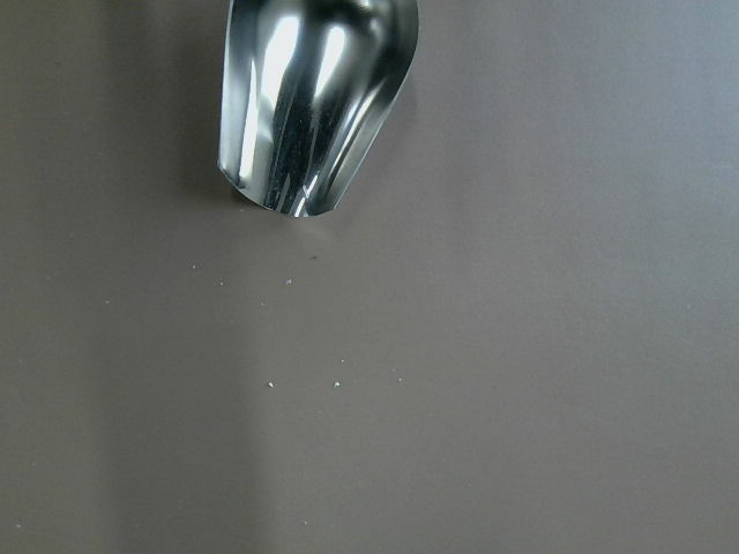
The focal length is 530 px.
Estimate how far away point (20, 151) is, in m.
0.304
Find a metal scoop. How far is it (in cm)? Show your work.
Pixel: (312, 104)
Edge pixels: (221, 104), (389, 110)
Size in the image = sqrt((389 - 221)^2 + (110 - 104)^2) = 168 px
Real size: about 8.8 cm
Distance from the camera = focal length * real size / size in the image = 530 * 8.8 / 168 = 27.8 cm
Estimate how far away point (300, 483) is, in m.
0.323
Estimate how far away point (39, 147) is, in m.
0.305
